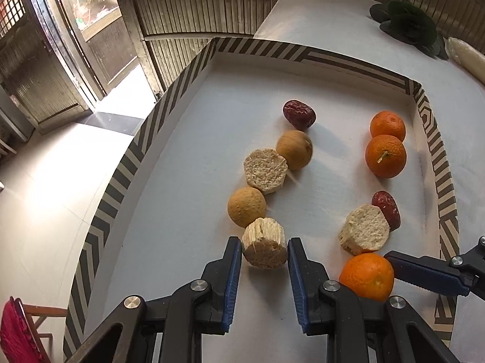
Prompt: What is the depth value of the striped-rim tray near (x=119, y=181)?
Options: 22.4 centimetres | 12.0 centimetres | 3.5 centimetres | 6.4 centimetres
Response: 12.0 centimetres

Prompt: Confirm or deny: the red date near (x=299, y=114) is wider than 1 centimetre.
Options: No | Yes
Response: Yes

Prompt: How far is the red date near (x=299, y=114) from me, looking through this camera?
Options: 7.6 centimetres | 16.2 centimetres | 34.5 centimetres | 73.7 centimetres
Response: 16.2 centimetres

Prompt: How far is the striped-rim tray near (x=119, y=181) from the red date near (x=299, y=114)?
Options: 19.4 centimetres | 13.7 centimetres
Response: 13.7 centimetres

